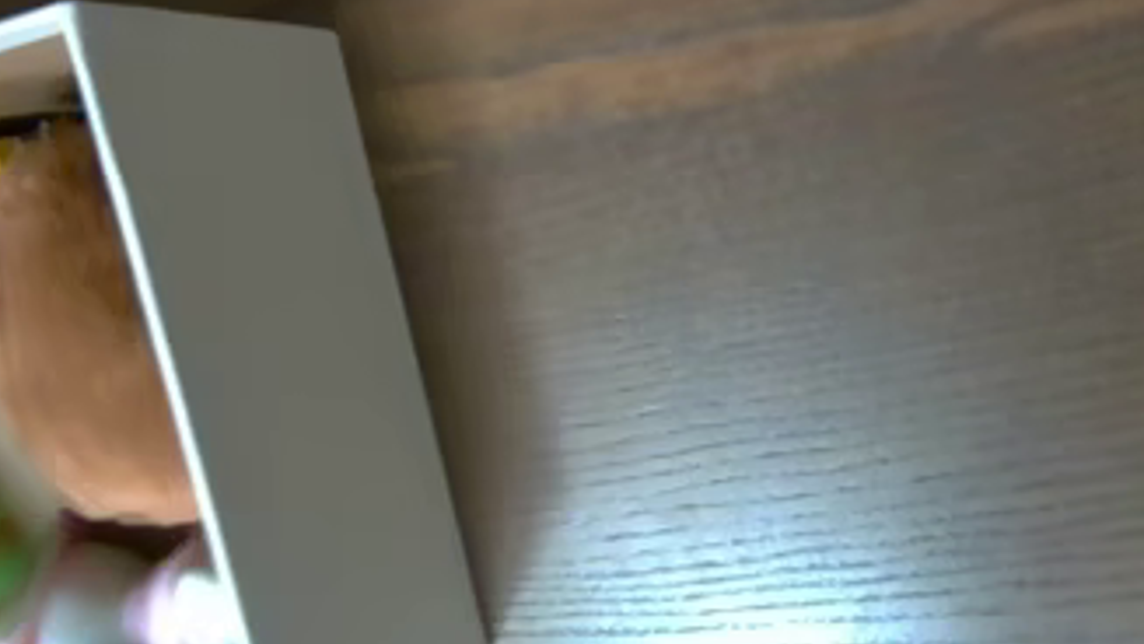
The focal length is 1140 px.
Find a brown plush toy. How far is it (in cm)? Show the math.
Location: (68, 358)
Endpoints: (10, 163), (114, 519)
Size in pixels = √((114 − 10)² + (519 − 163)²) = 371 px
Physical size ≈ 8.7 cm
Distance = focal length × physical size / size in pixels = 1140 × 8.7 / 371 = 26.7 cm
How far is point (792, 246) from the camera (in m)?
0.292
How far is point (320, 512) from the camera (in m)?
0.273
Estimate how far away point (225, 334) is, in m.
0.251
